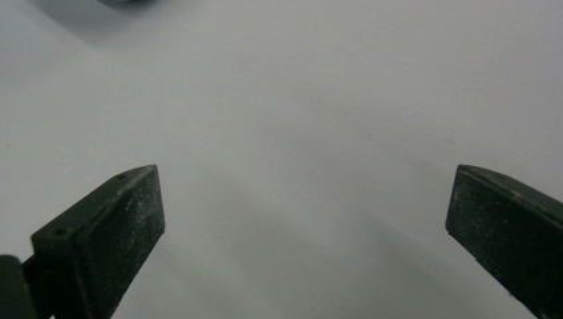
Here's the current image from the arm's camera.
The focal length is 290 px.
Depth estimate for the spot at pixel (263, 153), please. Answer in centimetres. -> 13.7
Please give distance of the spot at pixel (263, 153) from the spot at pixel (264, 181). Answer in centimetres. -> 1.5
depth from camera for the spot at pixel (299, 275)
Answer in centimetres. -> 10.9
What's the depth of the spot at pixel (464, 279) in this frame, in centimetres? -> 10.6
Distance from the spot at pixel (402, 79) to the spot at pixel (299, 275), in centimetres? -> 11.7
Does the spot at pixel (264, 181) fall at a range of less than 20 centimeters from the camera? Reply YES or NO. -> YES
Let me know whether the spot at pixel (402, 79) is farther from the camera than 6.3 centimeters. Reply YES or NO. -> YES
